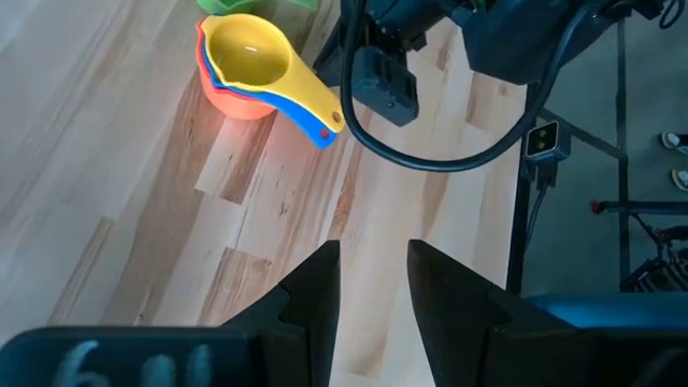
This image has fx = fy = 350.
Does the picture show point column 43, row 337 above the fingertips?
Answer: No
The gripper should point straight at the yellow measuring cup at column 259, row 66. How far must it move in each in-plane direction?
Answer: 92 millimeters to the left, 59 millimeters up
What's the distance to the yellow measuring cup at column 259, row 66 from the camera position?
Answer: Approx. 325 millimeters
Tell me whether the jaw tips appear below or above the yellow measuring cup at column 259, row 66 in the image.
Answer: Below
